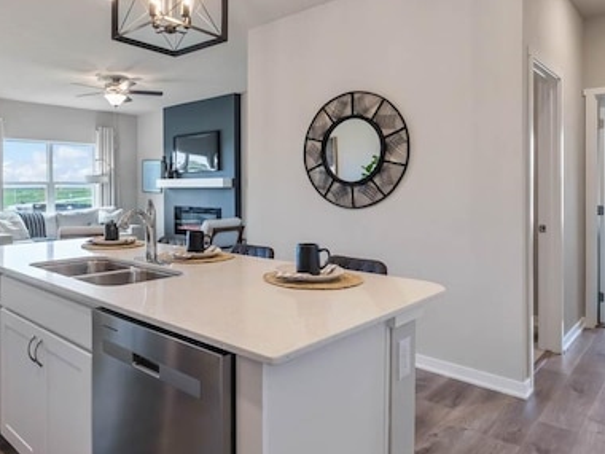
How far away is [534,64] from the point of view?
10.4 ft

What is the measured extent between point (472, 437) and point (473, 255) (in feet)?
3.55

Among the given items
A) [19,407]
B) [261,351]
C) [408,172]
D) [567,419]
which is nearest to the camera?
[261,351]

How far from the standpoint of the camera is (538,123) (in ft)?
12.5

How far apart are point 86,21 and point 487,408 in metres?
4.05

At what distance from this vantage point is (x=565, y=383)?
3328 millimetres

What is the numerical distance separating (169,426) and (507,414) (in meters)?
2.15

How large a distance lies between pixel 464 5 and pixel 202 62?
3212 millimetres

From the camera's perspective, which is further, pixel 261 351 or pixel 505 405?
pixel 505 405

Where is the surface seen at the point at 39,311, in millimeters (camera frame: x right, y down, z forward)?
(-1017, 328, 1738)

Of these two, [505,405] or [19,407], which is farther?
[505,405]

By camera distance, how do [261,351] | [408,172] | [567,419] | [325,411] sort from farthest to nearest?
[408,172], [567,419], [325,411], [261,351]

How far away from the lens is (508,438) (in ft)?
8.40

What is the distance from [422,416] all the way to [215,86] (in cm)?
539

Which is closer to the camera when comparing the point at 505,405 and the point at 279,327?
the point at 279,327

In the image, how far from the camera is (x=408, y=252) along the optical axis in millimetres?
3424

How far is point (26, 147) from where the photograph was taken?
7.36 meters

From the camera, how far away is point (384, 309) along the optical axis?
1.46m

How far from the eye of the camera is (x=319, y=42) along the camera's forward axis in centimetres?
376

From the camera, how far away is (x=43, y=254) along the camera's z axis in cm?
236

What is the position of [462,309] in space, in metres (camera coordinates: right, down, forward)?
(0.97, 0.52, 3.26)

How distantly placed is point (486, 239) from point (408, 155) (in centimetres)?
72

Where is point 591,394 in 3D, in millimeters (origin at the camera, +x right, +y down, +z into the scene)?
(1651, 975, 3165)
